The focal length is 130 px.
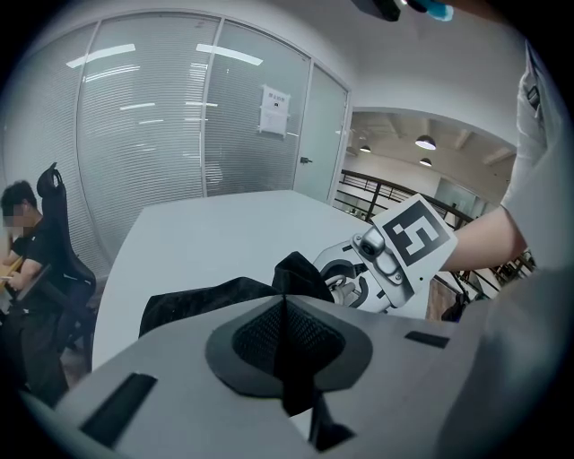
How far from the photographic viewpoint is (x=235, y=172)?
1.16 meters

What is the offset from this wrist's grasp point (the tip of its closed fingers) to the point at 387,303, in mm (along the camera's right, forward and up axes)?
(112, 16, -34)

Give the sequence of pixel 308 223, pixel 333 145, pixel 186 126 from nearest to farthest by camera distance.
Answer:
pixel 308 223, pixel 186 126, pixel 333 145

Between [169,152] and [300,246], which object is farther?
[169,152]

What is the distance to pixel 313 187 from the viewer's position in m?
1.90

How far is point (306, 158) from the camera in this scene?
158.3cm

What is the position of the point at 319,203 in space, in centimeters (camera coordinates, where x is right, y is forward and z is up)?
(20.8, 79.9, 15.6)

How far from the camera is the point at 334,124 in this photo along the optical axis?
1.60 metres

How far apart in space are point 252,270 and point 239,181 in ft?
3.72

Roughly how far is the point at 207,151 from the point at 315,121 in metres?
1.32

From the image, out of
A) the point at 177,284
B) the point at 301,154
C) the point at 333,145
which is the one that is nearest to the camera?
the point at 177,284

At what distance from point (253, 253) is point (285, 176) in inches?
53.38

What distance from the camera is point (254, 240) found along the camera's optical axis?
1.317 feet

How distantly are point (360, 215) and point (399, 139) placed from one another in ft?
12.16

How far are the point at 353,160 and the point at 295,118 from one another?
460.0cm

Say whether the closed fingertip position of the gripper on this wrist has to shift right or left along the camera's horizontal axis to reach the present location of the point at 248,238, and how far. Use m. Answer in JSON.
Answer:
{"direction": "left", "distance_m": 0.120}

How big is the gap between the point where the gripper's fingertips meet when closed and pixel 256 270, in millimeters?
209

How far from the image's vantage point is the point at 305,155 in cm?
155.6

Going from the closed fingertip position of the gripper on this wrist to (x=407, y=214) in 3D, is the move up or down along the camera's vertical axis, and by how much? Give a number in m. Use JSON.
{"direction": "up", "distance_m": 0.069}

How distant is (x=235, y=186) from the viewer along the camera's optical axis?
1222mm

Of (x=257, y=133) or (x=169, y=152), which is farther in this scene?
(x=257, y=133)

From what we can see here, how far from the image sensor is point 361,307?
13.5 cm

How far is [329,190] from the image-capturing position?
7.122 ft

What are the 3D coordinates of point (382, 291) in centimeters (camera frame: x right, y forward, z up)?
(11.7, 13.4, -7.5)

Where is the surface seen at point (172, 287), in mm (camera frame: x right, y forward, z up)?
(-231, 217, -119)

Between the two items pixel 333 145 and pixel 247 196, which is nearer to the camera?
pixel 247 196

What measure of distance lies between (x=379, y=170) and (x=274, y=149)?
486.8cm
